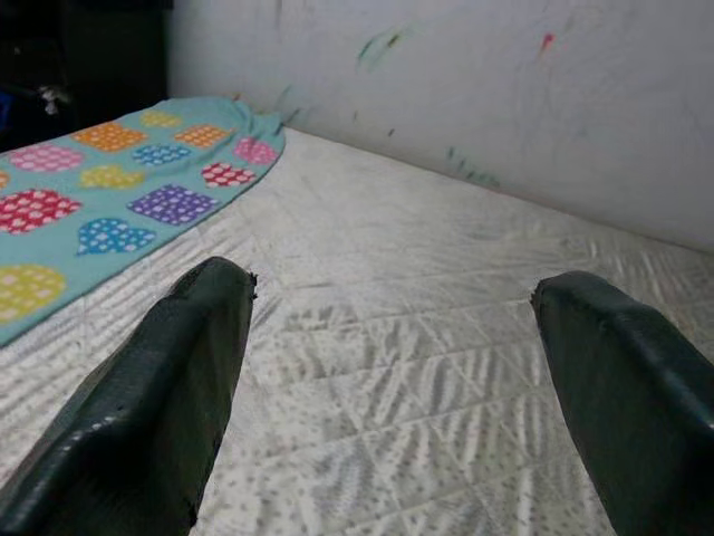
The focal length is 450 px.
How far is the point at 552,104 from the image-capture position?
115.8 cm

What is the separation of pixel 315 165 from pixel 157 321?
3.807 ft

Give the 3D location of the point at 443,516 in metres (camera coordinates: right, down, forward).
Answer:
(0.095, 0.267, 0.485)

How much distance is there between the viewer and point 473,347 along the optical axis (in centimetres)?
71.9

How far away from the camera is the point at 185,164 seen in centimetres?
104.8

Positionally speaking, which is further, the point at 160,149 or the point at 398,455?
the point at 160,149

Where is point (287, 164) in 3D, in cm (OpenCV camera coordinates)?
(-17.3, -25.8, 116.8)

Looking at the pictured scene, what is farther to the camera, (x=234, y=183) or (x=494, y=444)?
(x=234, y=183)

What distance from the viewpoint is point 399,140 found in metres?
1.339

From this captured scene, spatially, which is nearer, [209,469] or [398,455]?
[209,469]

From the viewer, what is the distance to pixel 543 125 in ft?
3.892

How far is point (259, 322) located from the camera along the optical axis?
26.65 inches

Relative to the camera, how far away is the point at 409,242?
951 mm

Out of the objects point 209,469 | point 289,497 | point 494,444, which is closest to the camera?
point 209,469

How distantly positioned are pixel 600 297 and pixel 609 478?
0.031 m

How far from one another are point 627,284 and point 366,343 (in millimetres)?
644

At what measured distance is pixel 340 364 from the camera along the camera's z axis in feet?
2.091

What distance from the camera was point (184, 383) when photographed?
63mm

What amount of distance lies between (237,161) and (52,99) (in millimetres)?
598

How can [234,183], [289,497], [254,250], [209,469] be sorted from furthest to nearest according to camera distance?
[234,183], [254,250], [289,497], [209,469]

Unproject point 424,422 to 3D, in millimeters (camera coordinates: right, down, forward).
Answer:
(89, 201, 582)

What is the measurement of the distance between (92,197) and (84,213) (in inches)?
2.49
